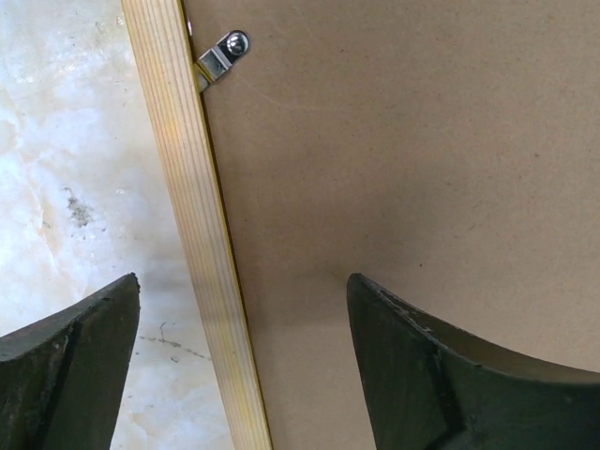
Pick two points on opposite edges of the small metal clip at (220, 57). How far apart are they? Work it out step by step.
Actual span ≈ 2.0 cm
Edge pixels: (197, 78), (247, 35)
Span in the image = √((247 - 197)² + (78 - 35)²) = 66 px
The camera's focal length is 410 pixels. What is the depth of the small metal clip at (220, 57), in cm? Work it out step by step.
Depth = focal length · actual span / span in the image = 410 · 2.0 / 66 = 12.4 cm
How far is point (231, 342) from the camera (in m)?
0.159
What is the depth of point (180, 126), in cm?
12.7
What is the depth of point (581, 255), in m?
0.156
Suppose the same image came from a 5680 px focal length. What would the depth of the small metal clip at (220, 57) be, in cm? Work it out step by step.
Depth = focal length · actual span / span in the image = 5680 · 2.0 / 66 = 172.1 cm
